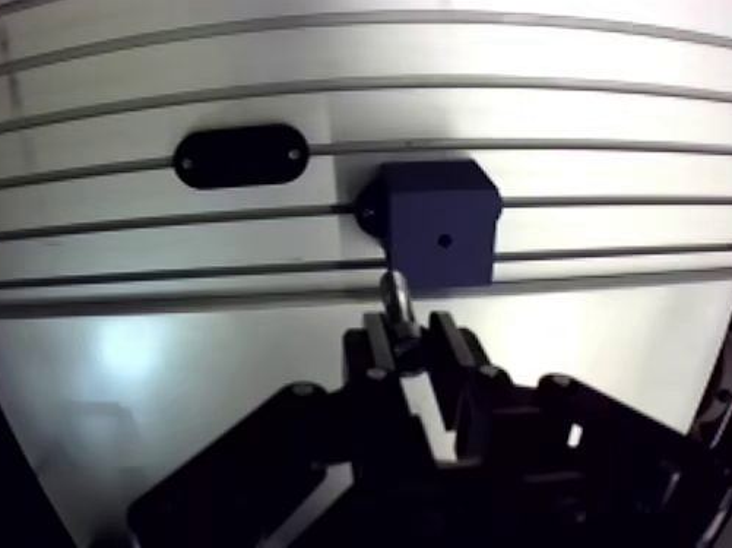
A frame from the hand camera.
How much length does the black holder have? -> 0.105 m
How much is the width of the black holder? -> 0.045 m
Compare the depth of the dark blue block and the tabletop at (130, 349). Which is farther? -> the tabletop
